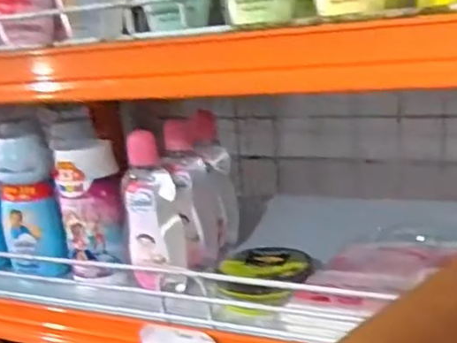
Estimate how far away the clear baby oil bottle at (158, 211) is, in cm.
52.1
